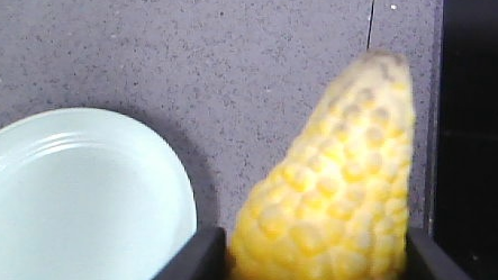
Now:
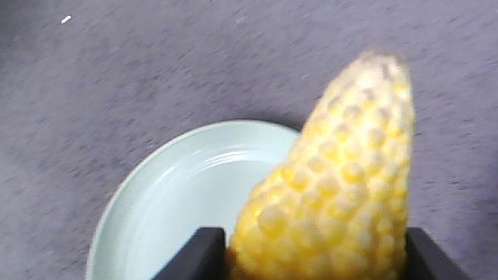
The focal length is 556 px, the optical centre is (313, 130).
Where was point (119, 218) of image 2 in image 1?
out of view
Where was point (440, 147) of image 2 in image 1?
[250, 112]
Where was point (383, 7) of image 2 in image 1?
[190, 0]
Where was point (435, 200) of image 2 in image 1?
[250, 155]
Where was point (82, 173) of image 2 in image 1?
out of view
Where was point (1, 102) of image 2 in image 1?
out of view
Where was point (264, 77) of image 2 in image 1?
[82, 70]
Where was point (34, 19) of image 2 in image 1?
out of view
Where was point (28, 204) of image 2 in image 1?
out of view
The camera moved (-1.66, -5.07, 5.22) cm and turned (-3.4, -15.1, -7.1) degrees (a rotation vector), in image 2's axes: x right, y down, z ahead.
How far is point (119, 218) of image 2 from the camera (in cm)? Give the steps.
Same point in image 1: out of view, so can't triangulate
Estimated depth ~ 39.3 cm
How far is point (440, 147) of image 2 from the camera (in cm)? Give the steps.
Same point in image 1: (250, 112)
Lens distortion: small
With the camera's turn undone = (250, 112) rotated by (3.4, 15.1, 7.1) degrees = (402, 80)
Disparity in y = 80 - 147 = -67 px
Pixels from centre = 80 - 130 = -50 px
Depth = (focal length * move down - pixels from centre * move ahead) / disparity = (556 * (-5.07) - (-50) * 5.22) / (-67) = (-2818.92 - (-261)) / (-67) = -2557.92 / (-67) = 38.2 cm
